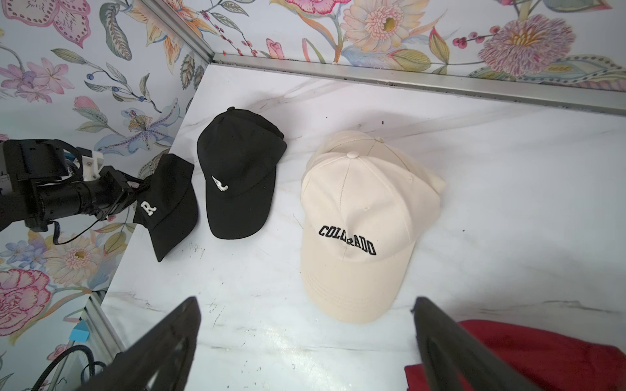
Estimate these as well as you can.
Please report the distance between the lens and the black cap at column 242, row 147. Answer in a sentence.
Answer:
The camera sees the black cap at column 242, row 147 at a depth of 37.8 centimeters.
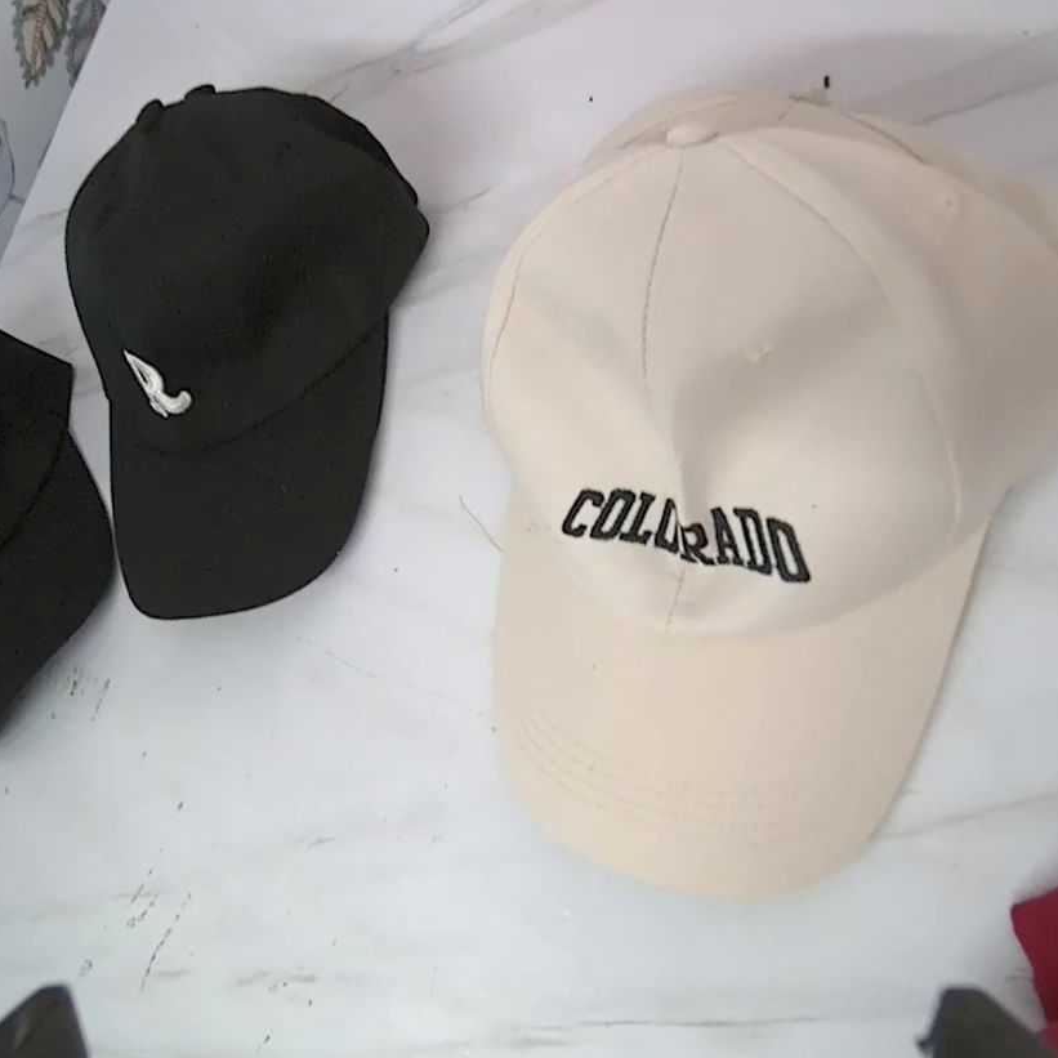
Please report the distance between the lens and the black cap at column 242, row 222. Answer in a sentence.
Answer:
The camera sees the black cap at column 242, row 222 at a depth of 36.2 centimeters.
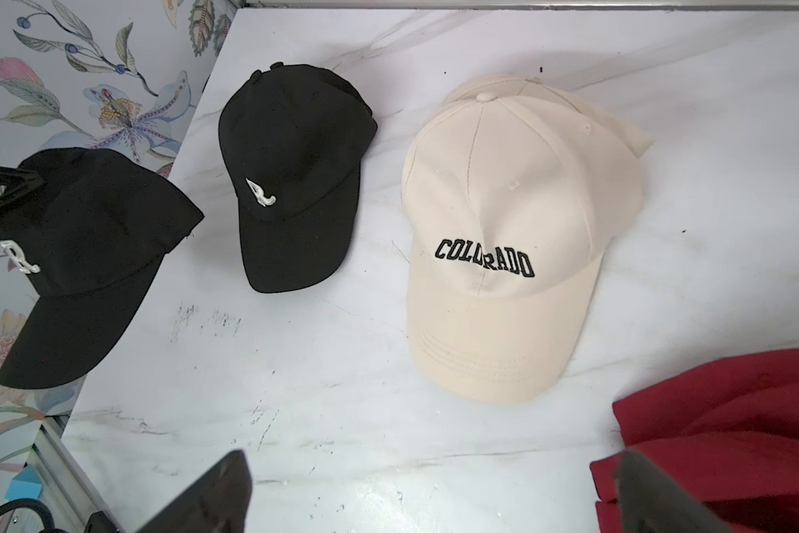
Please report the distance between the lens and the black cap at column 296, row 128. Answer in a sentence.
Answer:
The camera sees the black cap at column 296, row 128 at a depth of 36.9 centimeters.
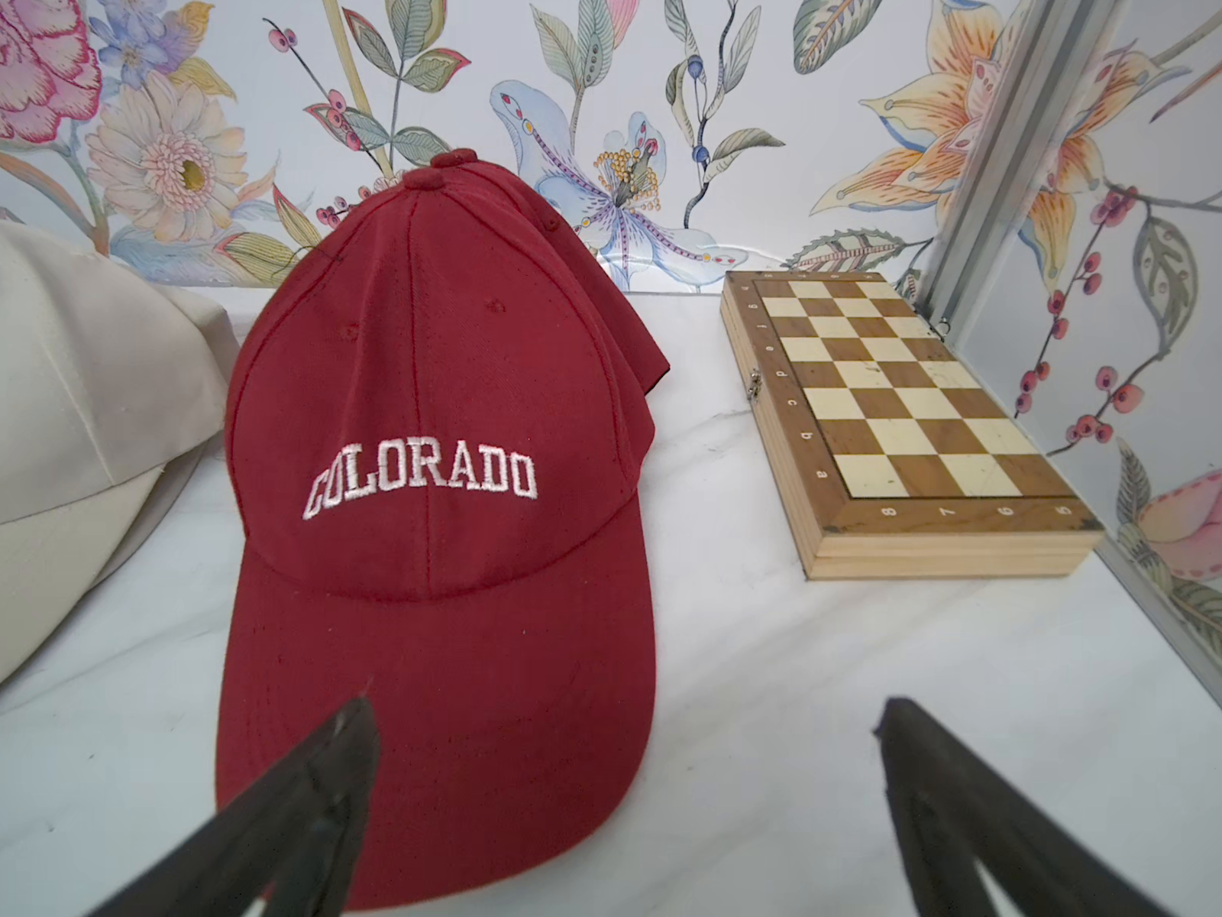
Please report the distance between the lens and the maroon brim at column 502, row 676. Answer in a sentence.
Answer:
The camera sees the maroon brim at column 502, row 676 at a depth of 17.2 centimeters.
